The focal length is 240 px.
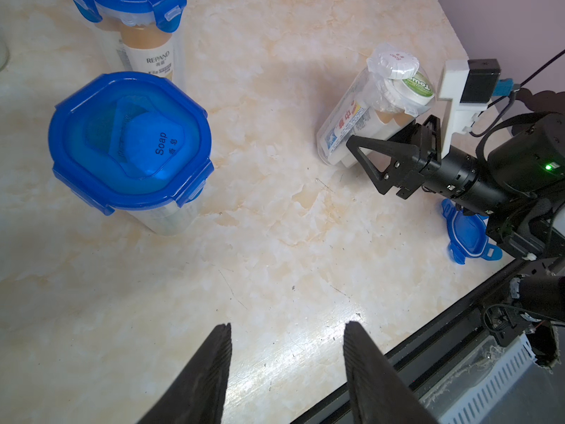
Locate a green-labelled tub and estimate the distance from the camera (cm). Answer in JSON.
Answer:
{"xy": [418, 86], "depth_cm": 23.8}

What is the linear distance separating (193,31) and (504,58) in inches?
29.04

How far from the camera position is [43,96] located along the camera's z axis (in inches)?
10.36

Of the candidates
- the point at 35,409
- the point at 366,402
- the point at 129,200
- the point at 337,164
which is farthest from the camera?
the point at 337,164

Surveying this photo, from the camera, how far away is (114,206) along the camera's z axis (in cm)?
13.4

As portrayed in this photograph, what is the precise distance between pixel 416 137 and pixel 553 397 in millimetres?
454

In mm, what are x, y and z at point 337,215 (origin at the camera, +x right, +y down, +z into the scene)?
(80, 4, 343)

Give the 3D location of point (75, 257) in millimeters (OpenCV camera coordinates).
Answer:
(-206, 42, 240)

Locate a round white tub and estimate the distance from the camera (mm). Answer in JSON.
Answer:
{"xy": [392, 61], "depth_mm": 235}

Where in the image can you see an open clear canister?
(364,121)

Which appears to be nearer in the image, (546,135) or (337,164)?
(546,135)

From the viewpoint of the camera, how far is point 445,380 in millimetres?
325

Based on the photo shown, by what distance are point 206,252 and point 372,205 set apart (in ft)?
0.82

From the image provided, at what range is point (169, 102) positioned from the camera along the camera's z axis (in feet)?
0.51

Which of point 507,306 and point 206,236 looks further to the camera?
point 507,306

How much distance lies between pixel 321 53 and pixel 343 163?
0.691ft

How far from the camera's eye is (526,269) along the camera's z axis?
0.43m

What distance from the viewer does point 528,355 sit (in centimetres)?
38.3

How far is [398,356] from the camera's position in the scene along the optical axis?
319mm

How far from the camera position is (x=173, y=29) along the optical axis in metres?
0.20
